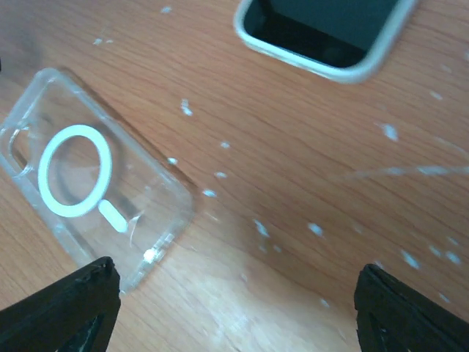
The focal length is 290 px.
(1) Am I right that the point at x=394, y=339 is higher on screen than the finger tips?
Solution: no
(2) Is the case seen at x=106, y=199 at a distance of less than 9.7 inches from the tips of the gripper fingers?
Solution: yes
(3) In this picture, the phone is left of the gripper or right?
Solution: right
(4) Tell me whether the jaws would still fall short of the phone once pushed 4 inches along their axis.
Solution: no
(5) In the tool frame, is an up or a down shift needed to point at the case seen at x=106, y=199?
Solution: down
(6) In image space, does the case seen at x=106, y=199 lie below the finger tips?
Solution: no
